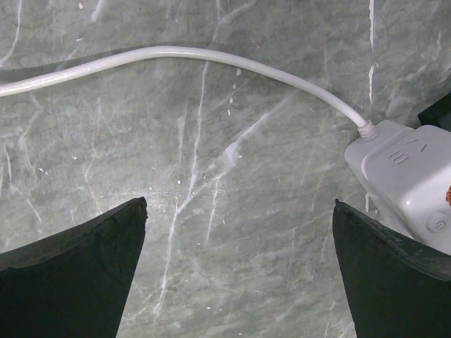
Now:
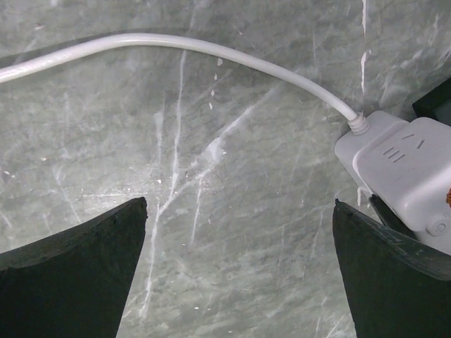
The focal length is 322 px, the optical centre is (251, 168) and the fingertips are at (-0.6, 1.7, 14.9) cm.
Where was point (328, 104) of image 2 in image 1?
[338, 112]
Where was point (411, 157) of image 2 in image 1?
[415, 159]
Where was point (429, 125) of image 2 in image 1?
[433, 132]
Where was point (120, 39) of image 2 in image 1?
[150, 51]
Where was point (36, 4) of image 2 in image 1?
[78, 19]
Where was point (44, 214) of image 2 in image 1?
[71, 210]
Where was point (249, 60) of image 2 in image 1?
[266, 70]
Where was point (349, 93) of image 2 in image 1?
[358, 103]
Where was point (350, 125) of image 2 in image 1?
[359, 131]
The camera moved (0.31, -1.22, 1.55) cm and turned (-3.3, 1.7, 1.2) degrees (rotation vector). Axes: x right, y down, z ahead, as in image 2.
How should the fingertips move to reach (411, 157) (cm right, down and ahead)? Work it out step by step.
Same point in image 1: (415, 159)
Lens distortion: small
Corrected for the turn = (415, 159) rotated by (3.3, -1.7, -1.2) degrees = (403, 137)
Shift in y = 137 - 157 = -20 px
Pixels from centre = 137 - 168 = -31 px
Depth = (focal length × move down - pixels from centre × move ahead) / shift = (322 × (-1.22) - (-31) × 1.55) / (-20) = (-392.84 - (-48.05)) / (-20) = -344.79 / (-20) = 17.2 cm
Right of the camera = (x - centre x) × depth / focal length = (411 - 251) × 17.2 / 322 = 8.5 cm
Down from the camera = (y - centre y) × depth / focal length = (157 - 168) × 17.2 / 322 = -0.6 cm
From the fingertips = (right, down, depth) - fingertips = (8.5, -0.6, 17.2) - (-0.6, 1.7, 14.9) = (9.1, -2.3, 2.3) cm
Is that point where the fingertips would close? no
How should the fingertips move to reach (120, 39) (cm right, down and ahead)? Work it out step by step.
Same point in image 1: (150, 51)
Lens distortion: small
Corrected for the turn = (150, 51) rotated by (3.3, -1.7, -1.2) degrees = (134, 31)
Shift in x = 134 - 120 = 14 px
Pixels from centre = 134 - 251 = -117 px
Depth = (focal length × move right - pixels from centre × move ahead) / shift = (322 × 0.31 - (-117) × 1.55) / 14 = (99.82 - (-181.35)) / 14 = 281.17 / 14 = 20.1 cm
Right of the camera = (x - centre x) × depth / focal length = (120 - 251) × 20.1 / 322 = -8.2 cm
Down from the camera = (y - centre y) × depth / focal length = (39 - 168) × 20.1 / 322 = -8.1 cm
From the fingertips = (right, down, depth) - fingertips = (-8.2, -8.1, 20.1) - (-0.6, 1.7, 14.9) = (-7.6, -9.8, 5.2) cm
Is that point where the fingertips would close? no
